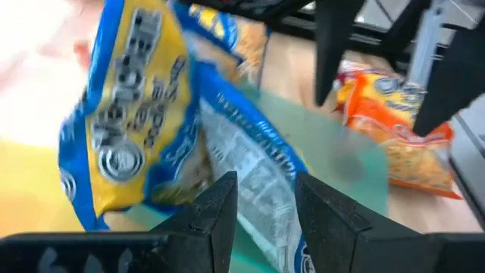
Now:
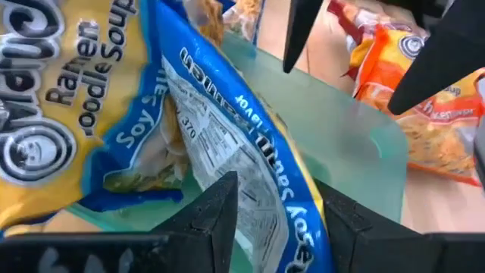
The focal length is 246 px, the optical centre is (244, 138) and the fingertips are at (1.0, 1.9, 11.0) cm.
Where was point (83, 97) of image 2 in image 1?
[149, 126]
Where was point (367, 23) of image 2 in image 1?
[348, 69]
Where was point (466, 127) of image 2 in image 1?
[439, 148]
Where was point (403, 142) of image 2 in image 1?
[388, 162]
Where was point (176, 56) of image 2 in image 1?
[213, 95]
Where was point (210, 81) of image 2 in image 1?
[240, 113]
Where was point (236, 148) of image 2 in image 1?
[257, 162]
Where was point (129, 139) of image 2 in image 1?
[174, 158]
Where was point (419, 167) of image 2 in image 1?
[405, 184]
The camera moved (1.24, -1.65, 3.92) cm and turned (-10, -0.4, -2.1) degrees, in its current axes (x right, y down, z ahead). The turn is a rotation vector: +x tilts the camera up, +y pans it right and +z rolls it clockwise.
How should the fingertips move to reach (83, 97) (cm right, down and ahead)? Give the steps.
Same point in image 1: (149, 126)
Lens distortion: small
With the camera's turn undone = (149, 126) rotated by (10, 0.4, 2.1) degrees = (150, 79)
Shift in x = 150 - 83 = 67 px
Pixels from centre = 150 - 244 = -94 px
Depth = (focal length × move right - pixels from centre × move ahead) / shift = (246 × 1.24 - (-94) × 3.92) / 67 = (305.04 - (-368.48)) / 67 = 673.52 / 67 = 10.1 cm
Right of the camera = (x - centre x) × depth / focal length = (83 - 244) × 10.1 / 246 = -6.6 cm
Down from the camera = (y - centre y) × depth / focal length = (97 - 138) × 10.1 / 246 = -1.7 cm
From the fingertips = (right, down, depth) - fingertips = (-6.6, -1.7, 10.1) - (1.0, 1.9, 11.0) = (-7.6, -3.6, -0.9) cm
Is that point where the fingertips would close? no
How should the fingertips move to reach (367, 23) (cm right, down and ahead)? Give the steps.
Same point in image 1: (348, 69)
Lens distortion: small
With the camera's turn undone = (348, 69) rotated by (10, 0.4, 2.1) degrees = (361, 24)
Shift in x = 361 - 367 = -6 px, too small to triangulate
Estimated depth ≈ 23.4 cm
Right of the camera ≈ 11.8 cm
Down from the camera ≈ -11.1 cm
From the fingertips = (right, down, depth) - fingertips = (11.8, -11.1, 23.4) - (1.0, 1.9, 11.0) = (10.8, -13.0, 12.4) cm
Is that point where the fingertips would close? no
